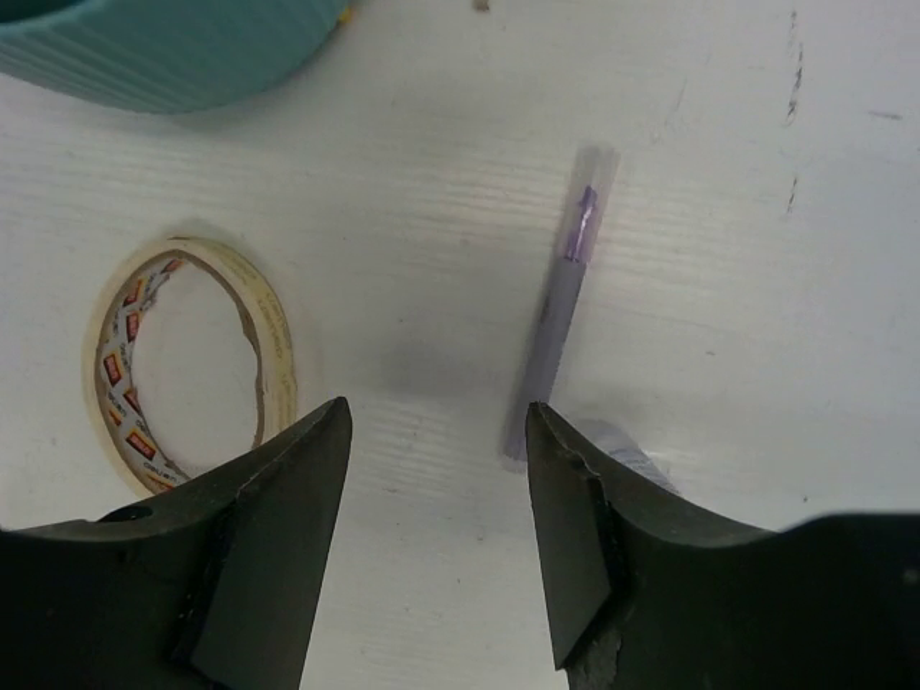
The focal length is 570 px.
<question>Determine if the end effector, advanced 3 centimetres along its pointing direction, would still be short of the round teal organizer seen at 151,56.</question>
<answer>yep</answer>
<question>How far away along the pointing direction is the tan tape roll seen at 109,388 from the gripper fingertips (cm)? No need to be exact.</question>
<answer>~4 centimetres</answer>
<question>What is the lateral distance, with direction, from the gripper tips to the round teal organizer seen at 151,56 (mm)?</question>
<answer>left by 69 millimetres</answer>
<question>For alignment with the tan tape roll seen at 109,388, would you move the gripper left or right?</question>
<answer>left</answer>
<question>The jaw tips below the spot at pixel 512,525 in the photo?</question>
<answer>nope</answer>
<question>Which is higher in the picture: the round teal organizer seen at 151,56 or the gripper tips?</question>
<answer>the round teal organizer seen at 151,56</answer>
